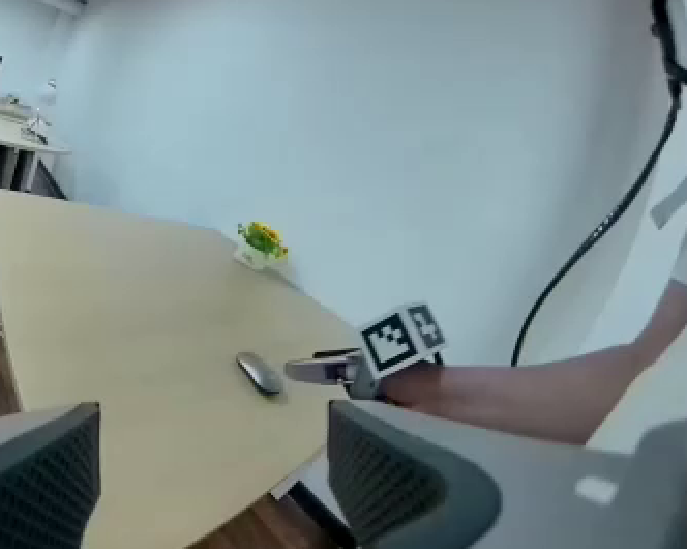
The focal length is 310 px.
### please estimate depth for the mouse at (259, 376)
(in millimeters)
525 millimeters

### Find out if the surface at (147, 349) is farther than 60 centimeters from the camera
nope

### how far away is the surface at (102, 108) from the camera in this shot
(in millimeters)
2037 millimeters

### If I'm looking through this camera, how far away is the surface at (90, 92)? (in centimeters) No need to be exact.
220 centimeters

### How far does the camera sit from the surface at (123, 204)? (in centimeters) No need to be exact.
179 centimeters

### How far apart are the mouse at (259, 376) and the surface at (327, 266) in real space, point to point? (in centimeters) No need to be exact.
73 centimeters

